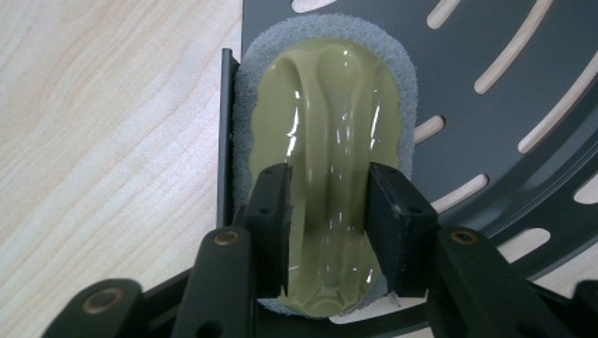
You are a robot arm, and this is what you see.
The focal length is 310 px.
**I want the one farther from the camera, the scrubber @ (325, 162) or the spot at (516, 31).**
the spot at (516, 31)

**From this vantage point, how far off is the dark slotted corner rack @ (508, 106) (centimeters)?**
15.6 centimeters

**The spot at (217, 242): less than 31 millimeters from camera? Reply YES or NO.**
NO

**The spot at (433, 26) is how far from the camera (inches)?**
5.9 inches

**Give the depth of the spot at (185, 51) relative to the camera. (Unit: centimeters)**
14.5 centimeters

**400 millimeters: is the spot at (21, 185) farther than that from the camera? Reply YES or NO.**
NO

